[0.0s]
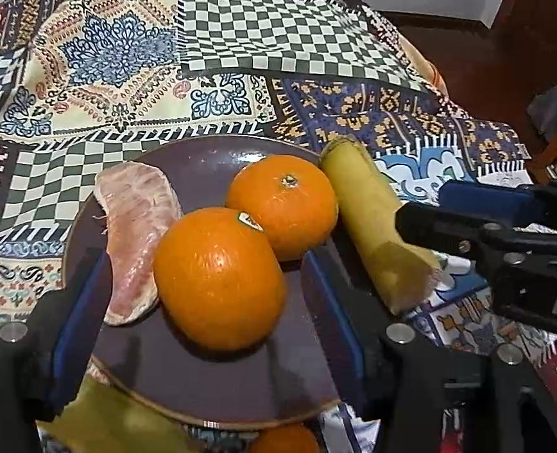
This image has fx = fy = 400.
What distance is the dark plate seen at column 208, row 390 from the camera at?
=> 17.9 cm
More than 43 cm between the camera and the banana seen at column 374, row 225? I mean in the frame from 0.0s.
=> no
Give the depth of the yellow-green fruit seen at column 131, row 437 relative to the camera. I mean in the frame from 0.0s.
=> 13.8 cm
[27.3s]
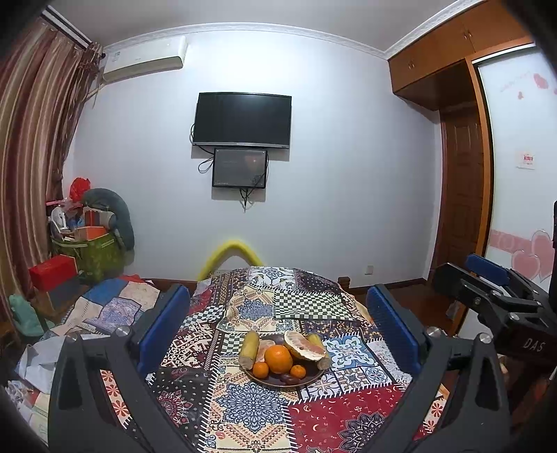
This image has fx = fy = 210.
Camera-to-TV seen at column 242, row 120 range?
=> 144.9 cm
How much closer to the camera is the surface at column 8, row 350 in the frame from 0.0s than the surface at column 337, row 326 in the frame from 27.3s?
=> 54.3 cm
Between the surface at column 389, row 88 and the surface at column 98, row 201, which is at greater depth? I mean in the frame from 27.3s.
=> the surface at column 389, row 88
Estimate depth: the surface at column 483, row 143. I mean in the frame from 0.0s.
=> 35.8 cm
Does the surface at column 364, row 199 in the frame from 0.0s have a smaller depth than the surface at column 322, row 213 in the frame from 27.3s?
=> yes
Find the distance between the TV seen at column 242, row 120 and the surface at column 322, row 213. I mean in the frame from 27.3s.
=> 97.7 cm
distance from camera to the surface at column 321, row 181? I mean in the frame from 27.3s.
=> 169.7 cm
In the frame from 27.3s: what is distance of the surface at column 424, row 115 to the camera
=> 173.9 cm
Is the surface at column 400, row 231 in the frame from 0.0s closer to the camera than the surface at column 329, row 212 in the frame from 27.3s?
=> yes
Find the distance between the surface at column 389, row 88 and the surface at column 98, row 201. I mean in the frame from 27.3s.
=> 283.9 cm
